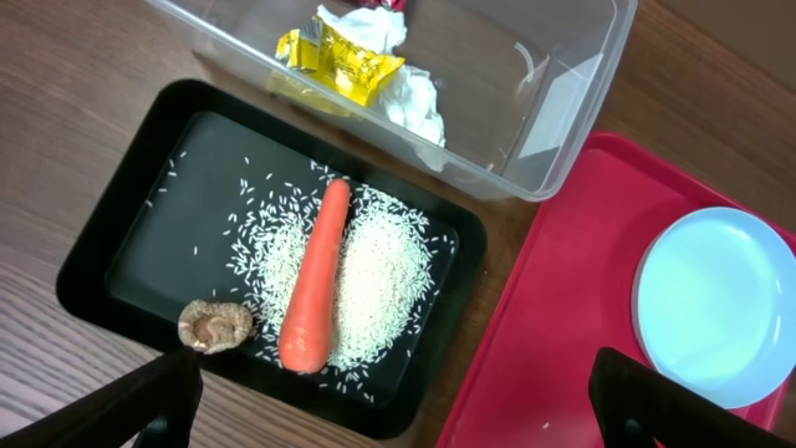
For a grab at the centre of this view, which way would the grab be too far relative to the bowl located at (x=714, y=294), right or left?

left

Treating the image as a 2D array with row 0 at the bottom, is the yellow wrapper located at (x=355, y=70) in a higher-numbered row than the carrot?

yes

